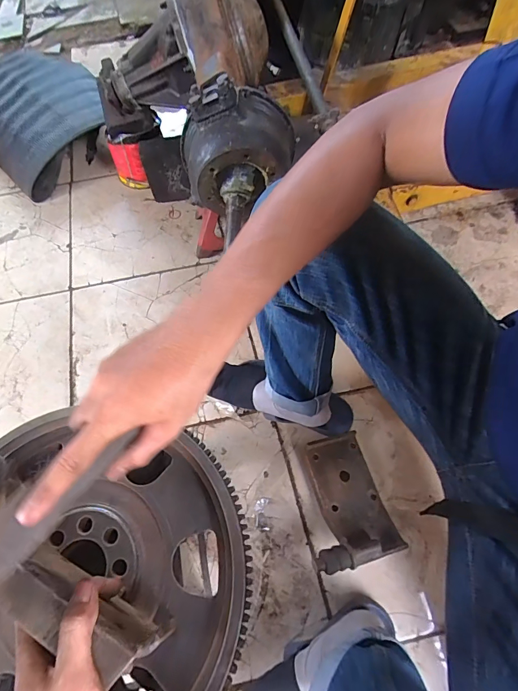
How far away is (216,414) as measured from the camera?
2.440ft

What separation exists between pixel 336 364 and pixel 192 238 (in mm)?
507

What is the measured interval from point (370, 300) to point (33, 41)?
1840mm

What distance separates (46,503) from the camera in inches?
8.50

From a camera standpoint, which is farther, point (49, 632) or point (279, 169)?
point (279, 169)

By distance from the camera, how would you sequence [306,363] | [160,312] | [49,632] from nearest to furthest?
1. [49,632]
2. [306,363]
3. [160,312]

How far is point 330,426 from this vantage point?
70.3 cm

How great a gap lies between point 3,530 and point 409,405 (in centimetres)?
41.4

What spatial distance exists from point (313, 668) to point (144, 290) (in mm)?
771

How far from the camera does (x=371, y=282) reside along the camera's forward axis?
15.24 inches

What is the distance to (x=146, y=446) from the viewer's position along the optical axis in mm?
258

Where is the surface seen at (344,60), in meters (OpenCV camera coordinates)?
(0.273, -0.925, 1.197)

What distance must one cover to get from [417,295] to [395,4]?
3.920 feet

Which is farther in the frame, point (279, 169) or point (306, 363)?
point (279, 169)

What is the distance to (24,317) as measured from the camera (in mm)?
820

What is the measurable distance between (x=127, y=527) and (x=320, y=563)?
355 mm

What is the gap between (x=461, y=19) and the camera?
1301 mm

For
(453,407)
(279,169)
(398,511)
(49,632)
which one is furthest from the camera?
(398,511)

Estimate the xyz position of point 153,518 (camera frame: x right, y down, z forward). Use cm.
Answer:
(-10.9, 17.7, 36.6)

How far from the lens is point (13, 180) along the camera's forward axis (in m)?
1.004

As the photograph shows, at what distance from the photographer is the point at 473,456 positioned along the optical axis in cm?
42.0

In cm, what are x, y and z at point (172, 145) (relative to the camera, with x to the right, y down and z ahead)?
(-22.6, -51.4, 91.1)
